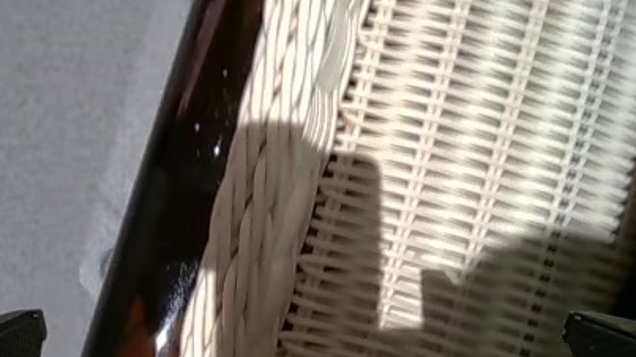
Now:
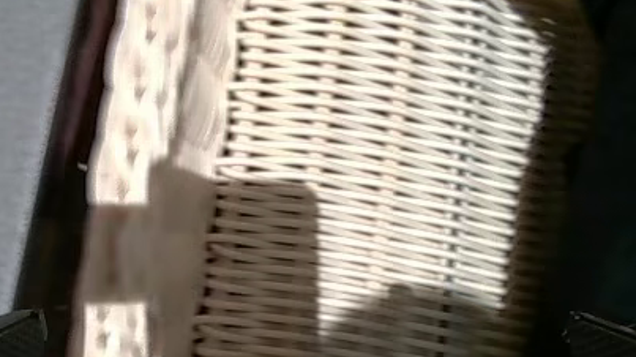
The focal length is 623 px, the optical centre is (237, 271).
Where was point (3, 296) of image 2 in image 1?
[100, 201]
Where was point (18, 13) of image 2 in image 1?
out of view
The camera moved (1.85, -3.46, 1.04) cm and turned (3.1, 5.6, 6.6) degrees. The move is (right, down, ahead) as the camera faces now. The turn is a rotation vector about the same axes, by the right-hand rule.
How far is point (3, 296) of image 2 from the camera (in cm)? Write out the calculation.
Match in image 1: (100, 201)
Lens distortion: small
Without the rotation = (100, 201) rotated by (-3.1, -5.6, -6.6) degrees = (30, 254)
Parallax in y = 254 − 296 = -42 px
Pixels from centre = 254 − 271 = -17 px
Depth = (focal length × move down − pixels from centre × move ahead) / parallax = (623 × (-3.46) − (-17) × 1.04) / (-42) = (-2155.58 − (-17.68)) / (-42) = -2137.9 / (-42) = 50.9 cm
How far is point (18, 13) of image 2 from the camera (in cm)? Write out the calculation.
Match in image 1: out of view, so can't triangulate
Depth by eye ≈ 51.3 cm
